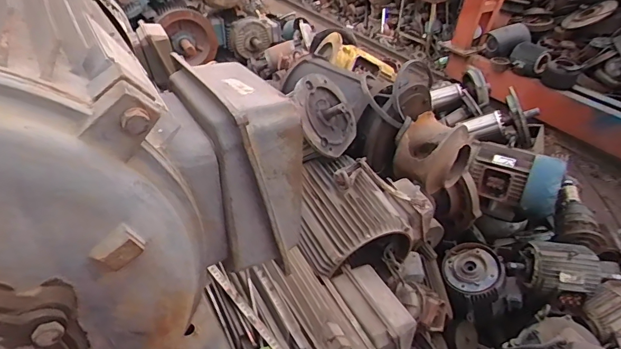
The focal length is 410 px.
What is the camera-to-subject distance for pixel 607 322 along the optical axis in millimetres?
1343

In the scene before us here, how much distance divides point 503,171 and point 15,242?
1529 mm

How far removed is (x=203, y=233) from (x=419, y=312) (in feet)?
3.03

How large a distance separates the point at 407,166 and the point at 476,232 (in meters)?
0.61

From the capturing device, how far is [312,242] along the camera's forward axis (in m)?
1.06

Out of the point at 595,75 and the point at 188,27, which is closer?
the point at 595,75

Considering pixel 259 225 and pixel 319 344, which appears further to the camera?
pixel 319 344

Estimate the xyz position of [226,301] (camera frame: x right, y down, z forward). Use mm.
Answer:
(-160, 245, 792)

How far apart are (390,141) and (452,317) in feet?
2.48

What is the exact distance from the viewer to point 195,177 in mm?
421

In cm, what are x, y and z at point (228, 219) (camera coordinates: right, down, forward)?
(-9.3, 5.1, 46.9)

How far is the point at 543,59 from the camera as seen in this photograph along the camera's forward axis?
234.2 centimetres

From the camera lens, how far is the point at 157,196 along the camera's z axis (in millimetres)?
356

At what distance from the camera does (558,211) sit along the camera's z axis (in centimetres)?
154.5

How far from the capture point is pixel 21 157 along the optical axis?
26.5 centimetres

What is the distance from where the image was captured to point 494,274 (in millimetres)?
1493

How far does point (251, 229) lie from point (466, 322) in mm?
1367

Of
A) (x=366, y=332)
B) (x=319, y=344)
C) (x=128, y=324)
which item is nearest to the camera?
(x=128, y=324)

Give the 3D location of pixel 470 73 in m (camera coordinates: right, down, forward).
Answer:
(0.802, -0.506, 2.065)

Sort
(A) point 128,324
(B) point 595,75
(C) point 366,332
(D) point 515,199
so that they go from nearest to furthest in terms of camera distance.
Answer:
(A) point 128,324
(C) point 366,332
(D) point 515,199
(B) point 595,75

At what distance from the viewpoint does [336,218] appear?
1051 mm

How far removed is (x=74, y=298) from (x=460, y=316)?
1.52 metres
